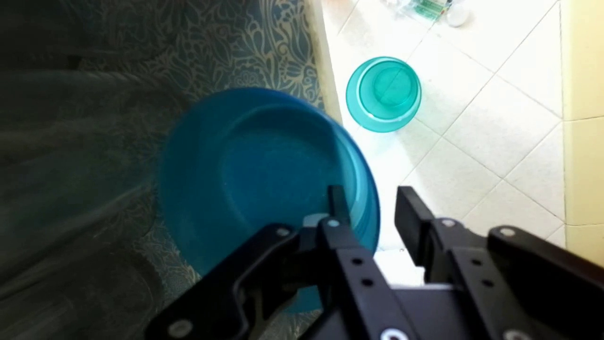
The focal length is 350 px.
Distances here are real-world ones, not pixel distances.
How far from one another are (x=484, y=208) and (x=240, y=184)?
46.0cm

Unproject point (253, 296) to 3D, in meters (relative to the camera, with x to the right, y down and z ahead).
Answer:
(-0.015, 0.035, 0.098)

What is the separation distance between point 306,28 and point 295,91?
1.33 inches

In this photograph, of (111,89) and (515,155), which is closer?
(111,89)

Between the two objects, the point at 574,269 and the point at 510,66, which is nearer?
the point at 574,269

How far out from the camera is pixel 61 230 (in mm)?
147

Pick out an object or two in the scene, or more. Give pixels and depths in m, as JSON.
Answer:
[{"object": "blue bowl", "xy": [273, 160], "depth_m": 0.194}]

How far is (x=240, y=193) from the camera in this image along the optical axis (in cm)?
20.4

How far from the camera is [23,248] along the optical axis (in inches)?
5.13

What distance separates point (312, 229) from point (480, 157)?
0.462 meters

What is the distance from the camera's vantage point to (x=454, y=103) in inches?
19.77

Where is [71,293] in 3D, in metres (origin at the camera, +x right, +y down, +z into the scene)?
(-0.177, 0.092, 0.264)

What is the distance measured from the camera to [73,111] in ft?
0.507

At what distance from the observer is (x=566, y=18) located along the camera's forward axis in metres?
0.431

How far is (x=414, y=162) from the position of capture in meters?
0.546

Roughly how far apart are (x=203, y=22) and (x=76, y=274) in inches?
8.14

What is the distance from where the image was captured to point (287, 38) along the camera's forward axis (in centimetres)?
18.8

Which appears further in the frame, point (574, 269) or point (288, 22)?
point (288, 22)
